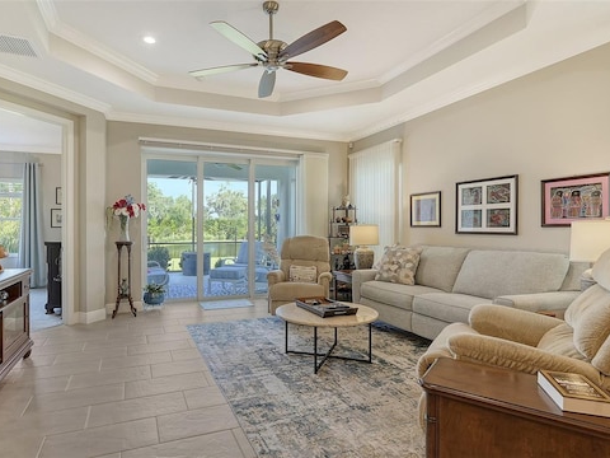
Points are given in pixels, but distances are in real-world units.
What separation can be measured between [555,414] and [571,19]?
3009 millimetres

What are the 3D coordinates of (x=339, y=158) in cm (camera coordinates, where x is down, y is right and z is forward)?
(-122, 57, 639)

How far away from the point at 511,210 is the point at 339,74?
2.24 metres

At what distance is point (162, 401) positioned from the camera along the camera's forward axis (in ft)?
8.03

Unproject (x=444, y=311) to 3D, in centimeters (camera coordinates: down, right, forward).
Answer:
(75, 124, 346)

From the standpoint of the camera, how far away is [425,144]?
496cm

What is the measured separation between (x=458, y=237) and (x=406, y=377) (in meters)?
2.15

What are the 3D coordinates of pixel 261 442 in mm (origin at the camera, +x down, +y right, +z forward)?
(1202, -256, 2037)

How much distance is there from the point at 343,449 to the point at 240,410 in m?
0.73

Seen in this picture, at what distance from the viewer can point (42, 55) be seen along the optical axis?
120 inches

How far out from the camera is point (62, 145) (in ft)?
13.8

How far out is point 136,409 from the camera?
7.63ft

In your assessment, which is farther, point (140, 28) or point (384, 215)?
point (384, 215)

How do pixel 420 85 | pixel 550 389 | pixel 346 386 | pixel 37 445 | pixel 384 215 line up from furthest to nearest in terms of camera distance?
pixel 384 215
pixel 420 85
pixel 346 386
pixel 37 445
pixel 550 389

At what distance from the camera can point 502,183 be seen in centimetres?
403

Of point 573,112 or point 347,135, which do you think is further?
point 347,135

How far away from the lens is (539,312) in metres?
2.92

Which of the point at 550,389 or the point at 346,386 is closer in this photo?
the point at 550,389

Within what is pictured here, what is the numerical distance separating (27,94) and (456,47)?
4356mm

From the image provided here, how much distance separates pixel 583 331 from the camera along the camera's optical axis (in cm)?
165

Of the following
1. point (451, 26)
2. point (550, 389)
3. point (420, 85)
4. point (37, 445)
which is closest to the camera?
point (550, 389)

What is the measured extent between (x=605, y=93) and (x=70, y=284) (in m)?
5.68

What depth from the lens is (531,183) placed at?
3.79 meters
